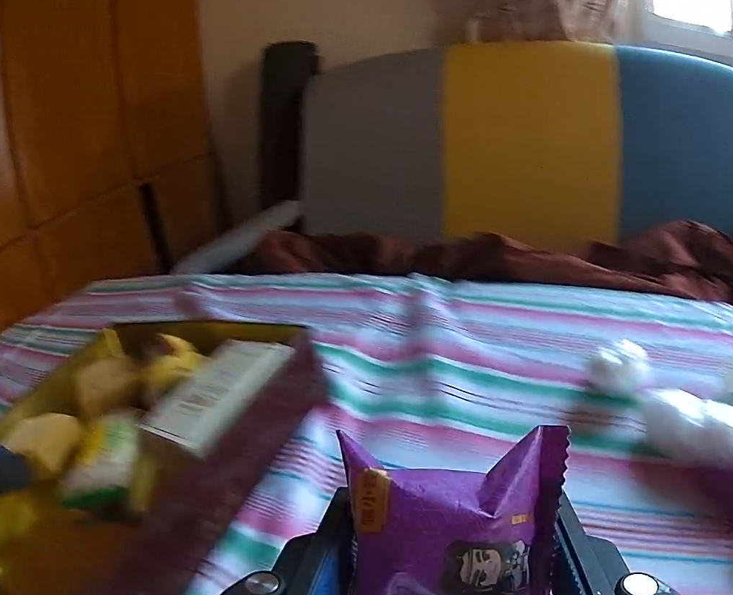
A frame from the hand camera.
**Question:** Say the depth of the spot at pixel (229, 195). No need to be exact.
**Answer:** Around 154cm.

**Question:** Say the depth of the spot at pixel (235, 37). No need to be exact.
**Answer:** Around 129cm.

**Question:** Say the depth of the spot at pixel (466, 13). No need to be exact.
**Answer:** Around 103cm.

**Question:** Say the depth of the spot at pixel (394, 194). No need to be exact.
**Answer:** Around 102cm.

**Question:** Say the depth of the spot at pixel (608, 336). No need to be exact.
**Answer:** Around 34cm.

**Question:** Say the depth of the spot at pixel (300, 163). No need to be exact.
**Answer:** Around 118cm.

